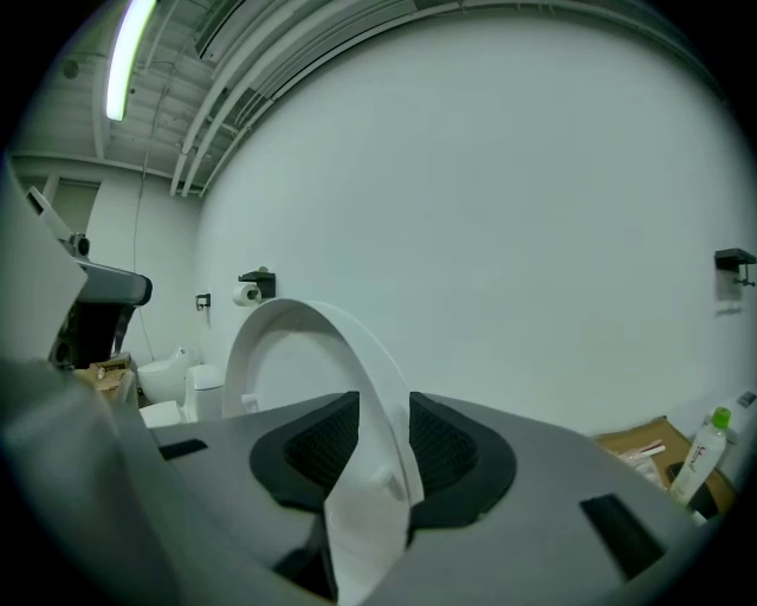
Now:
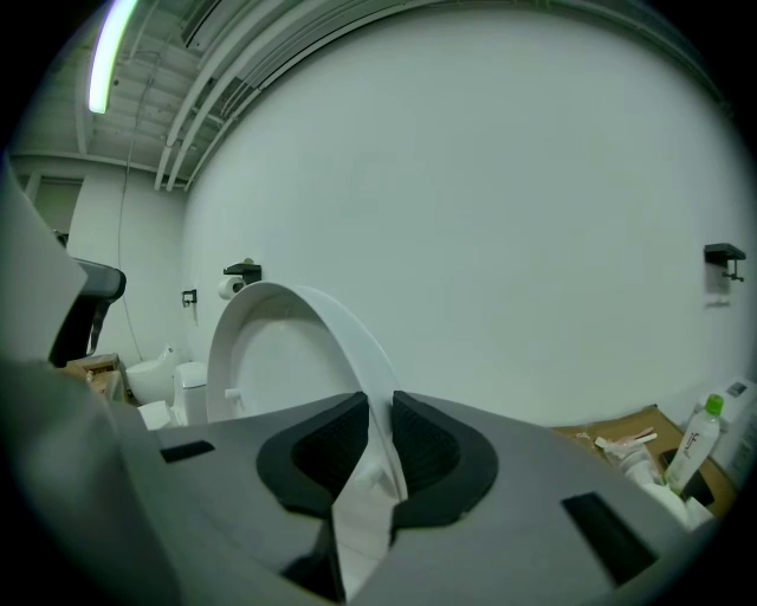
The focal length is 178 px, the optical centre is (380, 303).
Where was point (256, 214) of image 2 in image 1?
[270, 224]
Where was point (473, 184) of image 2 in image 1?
[483, 197]
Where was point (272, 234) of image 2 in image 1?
[286, 244]
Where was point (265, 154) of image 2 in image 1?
[279, 165]
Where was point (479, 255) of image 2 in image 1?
[488, 268]
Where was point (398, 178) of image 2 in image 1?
[408, 191]
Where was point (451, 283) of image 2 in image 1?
[460, 296]
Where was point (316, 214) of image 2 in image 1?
[329, 226]
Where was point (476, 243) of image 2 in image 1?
[485, 256]
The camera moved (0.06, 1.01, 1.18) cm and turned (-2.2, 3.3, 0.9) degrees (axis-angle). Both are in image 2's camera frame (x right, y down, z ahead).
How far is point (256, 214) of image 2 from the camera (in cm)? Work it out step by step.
Same point in image 1: (270, 224)
Lens distortion: too large to triangulate
Estimated depth: about 61.8 cm
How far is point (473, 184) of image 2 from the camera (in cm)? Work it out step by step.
Same point in image 1: (483, 197)
Lens distortion: too large to triangulate
Estimated depth: about 31.4 cm
